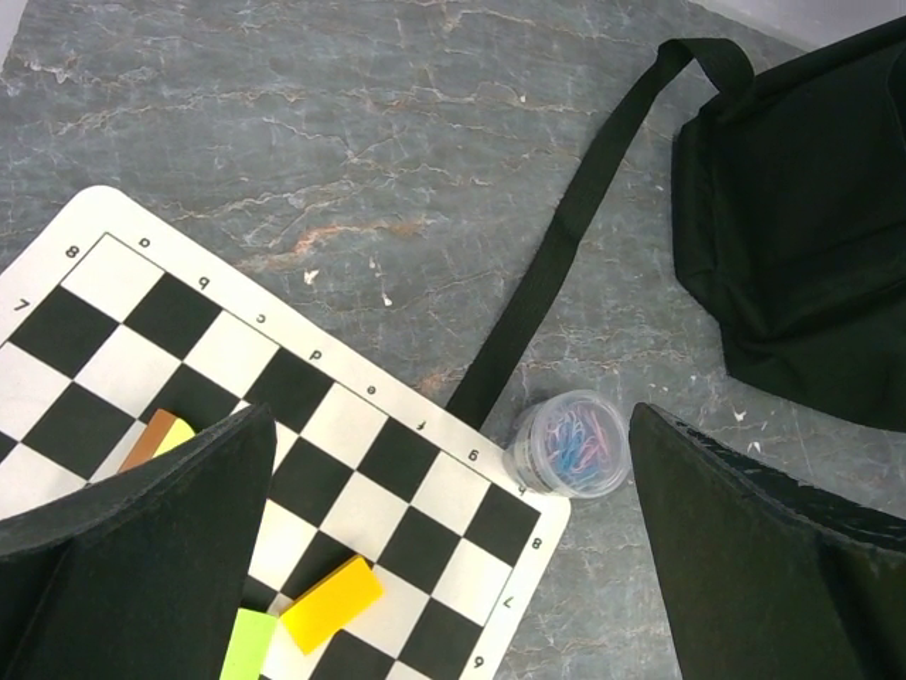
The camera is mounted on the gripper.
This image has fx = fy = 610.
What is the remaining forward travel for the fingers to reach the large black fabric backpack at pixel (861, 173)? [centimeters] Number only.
22.3
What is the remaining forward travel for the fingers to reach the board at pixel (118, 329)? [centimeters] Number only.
13.0
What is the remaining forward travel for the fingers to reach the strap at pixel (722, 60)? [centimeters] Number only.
33.5
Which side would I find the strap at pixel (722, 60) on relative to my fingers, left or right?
right
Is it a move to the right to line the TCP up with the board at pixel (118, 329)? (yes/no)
No
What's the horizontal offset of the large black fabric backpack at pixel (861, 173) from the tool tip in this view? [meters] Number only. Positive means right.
0.241
